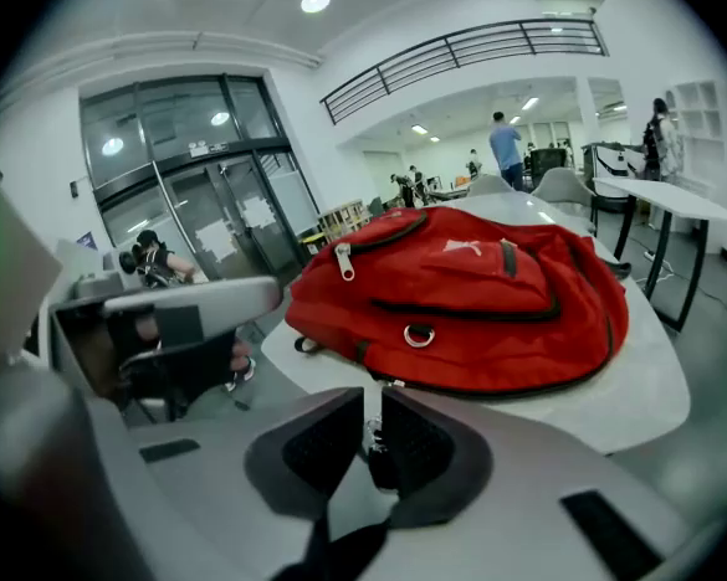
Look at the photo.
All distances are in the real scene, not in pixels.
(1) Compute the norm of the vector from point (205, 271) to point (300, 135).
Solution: Around 3.00 metres.
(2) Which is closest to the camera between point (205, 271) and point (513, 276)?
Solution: Point (513, 276).
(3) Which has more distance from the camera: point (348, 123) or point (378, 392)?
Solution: Point (348, 123).
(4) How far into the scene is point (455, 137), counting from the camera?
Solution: Around 3.92 metres.
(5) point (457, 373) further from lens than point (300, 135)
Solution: No.
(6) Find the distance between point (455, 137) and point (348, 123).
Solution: Around 2.85 metres.
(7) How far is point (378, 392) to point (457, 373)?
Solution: Around 0.08 metres.
